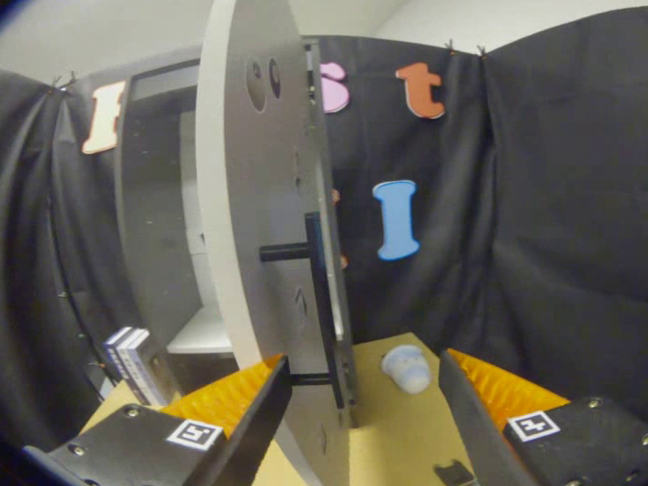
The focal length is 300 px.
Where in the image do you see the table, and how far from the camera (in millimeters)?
(402,450), 532 millimeters

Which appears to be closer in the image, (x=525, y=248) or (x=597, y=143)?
(x=597, y=143)

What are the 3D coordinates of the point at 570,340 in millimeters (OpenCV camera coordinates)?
(885, 422, 759)

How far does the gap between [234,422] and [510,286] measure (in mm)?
1256

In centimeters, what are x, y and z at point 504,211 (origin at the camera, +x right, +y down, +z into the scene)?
(72.4, -14.8, 104.2)

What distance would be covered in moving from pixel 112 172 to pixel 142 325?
2.041ft

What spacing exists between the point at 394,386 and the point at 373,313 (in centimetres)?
35.9

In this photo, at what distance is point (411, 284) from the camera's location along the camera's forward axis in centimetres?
110.3

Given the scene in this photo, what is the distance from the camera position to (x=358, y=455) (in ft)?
1.769

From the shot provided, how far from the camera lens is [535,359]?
0.921 metres

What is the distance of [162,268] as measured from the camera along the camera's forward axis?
0.590m

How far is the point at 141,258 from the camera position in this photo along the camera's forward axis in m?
0.505

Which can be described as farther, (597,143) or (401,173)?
(401,173)

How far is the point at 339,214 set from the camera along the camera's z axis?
1.023m

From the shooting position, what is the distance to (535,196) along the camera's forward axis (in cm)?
88.5

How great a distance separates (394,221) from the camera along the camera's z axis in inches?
41.58

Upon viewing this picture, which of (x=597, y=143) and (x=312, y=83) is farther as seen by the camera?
(x=597, y=143)

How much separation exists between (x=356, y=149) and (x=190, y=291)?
739 millimetres

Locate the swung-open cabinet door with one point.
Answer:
[248, 221]
